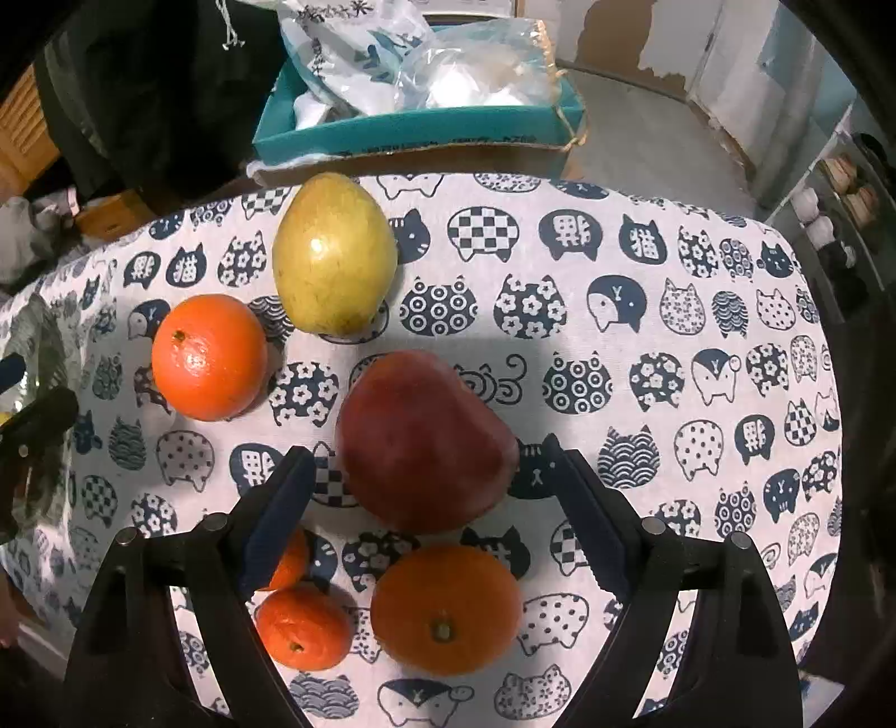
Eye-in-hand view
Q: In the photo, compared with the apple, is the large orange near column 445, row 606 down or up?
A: Down.
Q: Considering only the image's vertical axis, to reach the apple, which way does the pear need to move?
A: Down.
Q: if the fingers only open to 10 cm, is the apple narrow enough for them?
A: Yes.
